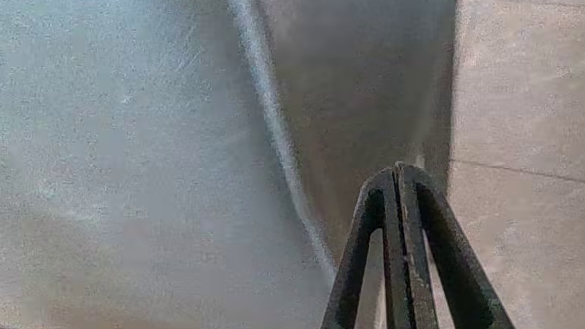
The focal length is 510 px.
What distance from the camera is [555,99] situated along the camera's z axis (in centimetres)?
114.6

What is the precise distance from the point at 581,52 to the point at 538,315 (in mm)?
779

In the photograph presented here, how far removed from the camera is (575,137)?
1051 millimetres

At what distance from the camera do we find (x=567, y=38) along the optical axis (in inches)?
50.84

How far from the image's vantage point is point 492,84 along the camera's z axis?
1.223 meters

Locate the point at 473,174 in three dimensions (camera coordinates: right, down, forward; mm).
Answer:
(386, 19, 1038)

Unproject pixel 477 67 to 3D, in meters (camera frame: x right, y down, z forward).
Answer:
(0.479, -0.251, 1.279)

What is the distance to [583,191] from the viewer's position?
95.1 cm

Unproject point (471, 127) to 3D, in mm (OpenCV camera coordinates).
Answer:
(415, -87, 1138)

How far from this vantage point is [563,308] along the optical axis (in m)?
0.800

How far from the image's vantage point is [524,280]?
848 millimetres

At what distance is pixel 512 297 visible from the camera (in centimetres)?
83.1

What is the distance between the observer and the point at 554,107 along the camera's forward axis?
1.126m
